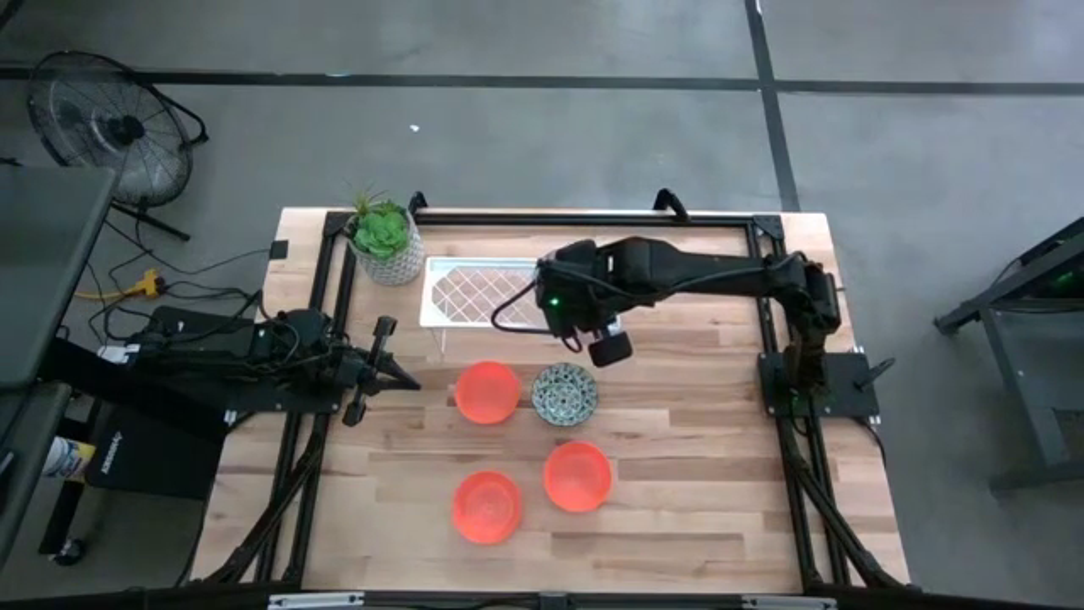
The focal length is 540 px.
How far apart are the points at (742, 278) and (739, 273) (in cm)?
0.7
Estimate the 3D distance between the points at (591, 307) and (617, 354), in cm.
9.7
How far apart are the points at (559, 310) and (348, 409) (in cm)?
37.3
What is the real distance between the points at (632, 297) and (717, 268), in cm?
11.0
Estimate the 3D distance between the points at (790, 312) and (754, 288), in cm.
6.7
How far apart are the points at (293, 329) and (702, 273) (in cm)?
57.4
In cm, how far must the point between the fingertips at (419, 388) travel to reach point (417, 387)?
0.7
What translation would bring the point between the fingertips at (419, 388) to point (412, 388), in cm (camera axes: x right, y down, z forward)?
-0.9, -0.1, -0.7
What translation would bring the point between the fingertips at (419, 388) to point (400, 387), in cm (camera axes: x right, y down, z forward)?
-2.8, -0.4, -1.1
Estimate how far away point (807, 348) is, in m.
0.814
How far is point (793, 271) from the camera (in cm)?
64.7
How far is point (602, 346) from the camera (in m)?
0.800
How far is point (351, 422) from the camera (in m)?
0.850
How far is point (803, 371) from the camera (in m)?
0.891
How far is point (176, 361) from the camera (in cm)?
90.7
